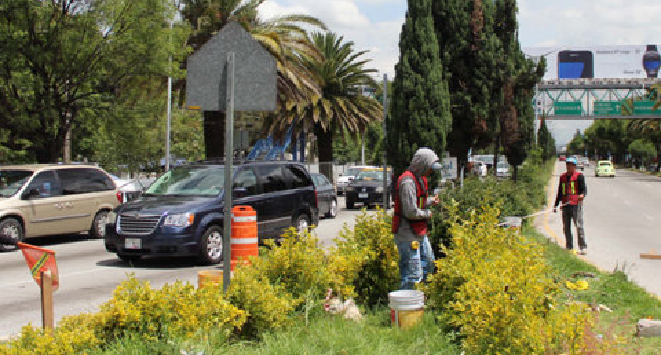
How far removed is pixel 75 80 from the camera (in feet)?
59.5

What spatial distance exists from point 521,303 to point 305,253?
7.65ft

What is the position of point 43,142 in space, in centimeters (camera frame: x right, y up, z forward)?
(-750, 93, 1852)

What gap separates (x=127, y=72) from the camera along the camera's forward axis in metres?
18.6

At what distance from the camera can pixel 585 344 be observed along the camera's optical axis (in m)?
3.55

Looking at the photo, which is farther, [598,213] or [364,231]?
[598,213]

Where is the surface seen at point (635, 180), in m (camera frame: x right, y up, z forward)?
(22.25, -0.26, 49.01)

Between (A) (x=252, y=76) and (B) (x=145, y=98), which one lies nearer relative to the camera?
(A) (x=252, y=76)

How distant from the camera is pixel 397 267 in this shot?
22.6 feet

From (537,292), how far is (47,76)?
635 inches

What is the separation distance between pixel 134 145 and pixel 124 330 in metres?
17.3

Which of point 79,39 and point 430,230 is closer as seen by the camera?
point 430,230

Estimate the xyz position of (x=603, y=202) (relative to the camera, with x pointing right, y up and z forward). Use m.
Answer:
(11.04, -1.03, 27.22)

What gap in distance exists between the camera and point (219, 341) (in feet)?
15.3

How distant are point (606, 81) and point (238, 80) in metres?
60.2

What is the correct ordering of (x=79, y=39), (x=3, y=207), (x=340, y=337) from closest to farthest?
(x=340, y=337) → (x=3, y=207) → (x=79, y=39)

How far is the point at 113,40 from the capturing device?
57.5 ft

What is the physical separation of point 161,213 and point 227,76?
20.3 ft

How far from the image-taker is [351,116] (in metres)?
33.2

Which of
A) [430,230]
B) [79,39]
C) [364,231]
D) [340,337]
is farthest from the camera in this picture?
[79,39]

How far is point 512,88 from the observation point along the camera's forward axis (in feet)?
67.4

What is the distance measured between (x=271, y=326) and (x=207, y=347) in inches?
40.6

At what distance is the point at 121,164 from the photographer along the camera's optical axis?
3846 centimetres
